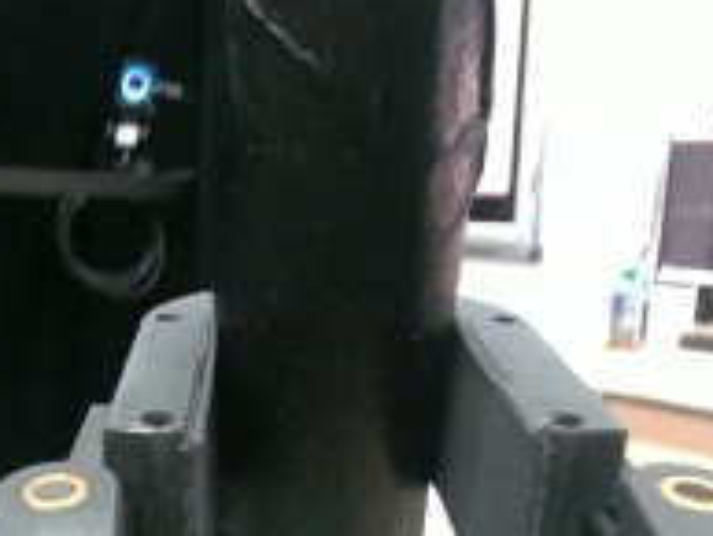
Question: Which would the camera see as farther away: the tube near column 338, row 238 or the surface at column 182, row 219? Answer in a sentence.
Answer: Between the tube near column 338, row 238 and the surface at column 182, row 219, the object deeper in the scene is the surface at column 182, row 219.

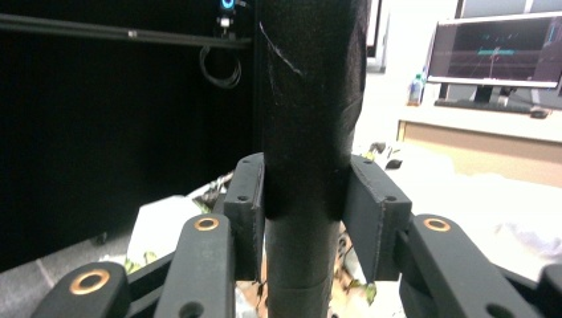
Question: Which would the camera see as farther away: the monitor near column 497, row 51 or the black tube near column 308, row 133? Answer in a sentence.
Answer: Between the monitor near column 497, row 51 and the black tube near column 308, row 133, the object deeper in the scene is the monitor.

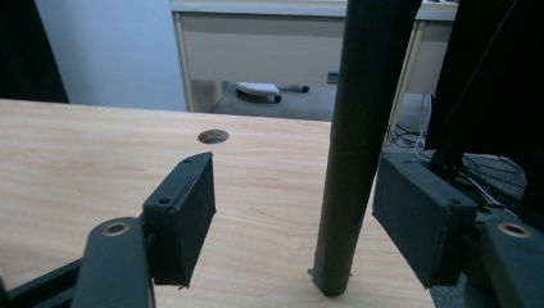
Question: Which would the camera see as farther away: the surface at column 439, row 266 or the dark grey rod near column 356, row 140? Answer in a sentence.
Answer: Between the surface at column 439, row 266 and the dark grey rod near column 356, row 140, the object deeper in the scene is the dark grey rod near column 356, row 140.

